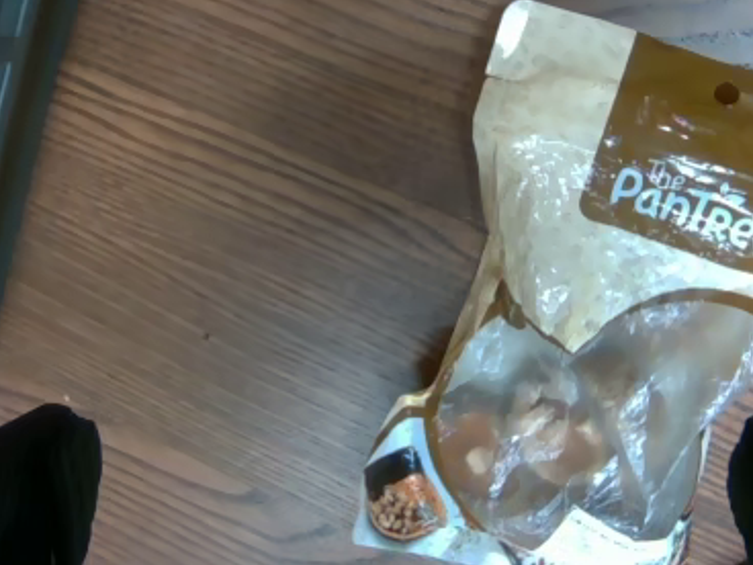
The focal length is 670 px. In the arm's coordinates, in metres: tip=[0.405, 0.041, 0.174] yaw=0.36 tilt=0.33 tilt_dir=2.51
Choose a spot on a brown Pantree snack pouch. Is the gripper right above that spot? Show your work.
Brown Pantree snack pouch: pixel (706, 197)
Going straight down, the gripper lands at: (485, 228)
Gap right in the image ≈ 0.072 m
Gap up in the image ≈ 0.017 m
Image right, in the arm's axes = (cos(yaw), sin(yaw)) = (cos(0.36), sin(0.36)) = (0.936, 0.352)
Image up, in the arm's axes = (-sin(yaw), cos(yaw)) = (-0.352, 0.936)
Move = gap right * image right + gap up * image up = 0.072 * (0.936, 0.352) + 0.017 * (-0.352, 0.936) = (0.061, 0.041) m
Goal = tip + move = (0.405, 0.041) + (0.061, 0.041) = (0.466, 0.082) m
Length of the move = sqrt(0.061^2 + 0.041^2) = 0.073 m
Lined up (within 0.02 m)? 0.073 >= 0.02, so no
